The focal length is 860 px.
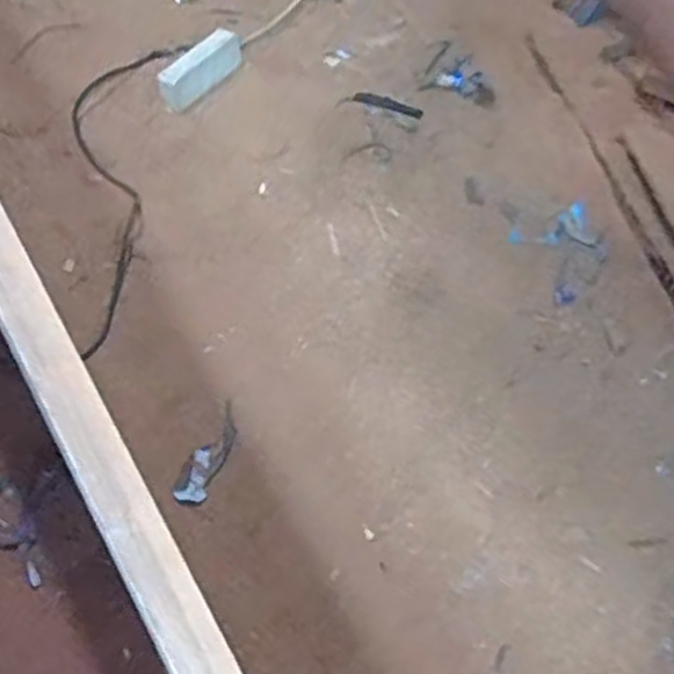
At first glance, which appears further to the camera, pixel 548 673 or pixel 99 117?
pixel 99 117

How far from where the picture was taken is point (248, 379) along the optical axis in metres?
1.154

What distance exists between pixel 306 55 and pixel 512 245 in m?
0.492

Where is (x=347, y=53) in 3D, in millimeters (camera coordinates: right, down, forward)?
(16, -474, 1464)

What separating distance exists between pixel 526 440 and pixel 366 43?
2.417 feet

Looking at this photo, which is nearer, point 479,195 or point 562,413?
point 562,413

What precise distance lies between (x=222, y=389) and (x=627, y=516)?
22.25 inches

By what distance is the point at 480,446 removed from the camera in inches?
46.25

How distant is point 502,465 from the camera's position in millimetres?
1169

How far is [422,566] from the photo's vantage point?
1.100 metres

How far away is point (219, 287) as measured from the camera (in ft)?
4.011

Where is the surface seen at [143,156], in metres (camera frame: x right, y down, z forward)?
(-0.301, -0.281, 1.332)

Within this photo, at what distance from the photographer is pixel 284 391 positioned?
115.4cm

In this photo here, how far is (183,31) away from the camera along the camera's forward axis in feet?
4.858

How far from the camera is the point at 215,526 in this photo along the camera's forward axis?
3.569 ft

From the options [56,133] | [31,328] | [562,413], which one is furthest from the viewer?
[56,133]

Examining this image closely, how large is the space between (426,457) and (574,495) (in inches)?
8.11

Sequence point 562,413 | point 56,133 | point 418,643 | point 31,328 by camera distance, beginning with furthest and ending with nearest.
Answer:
1. point 56,133
2. point 562,413
3. point 418,643
4. point 31,328

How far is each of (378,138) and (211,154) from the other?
267 millimetres

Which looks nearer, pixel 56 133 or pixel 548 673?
pixel 548 673

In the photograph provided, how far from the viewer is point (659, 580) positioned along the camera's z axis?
44.76 inches

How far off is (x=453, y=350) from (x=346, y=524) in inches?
11.88

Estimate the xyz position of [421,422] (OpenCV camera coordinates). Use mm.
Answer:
(114, 116, 1175)
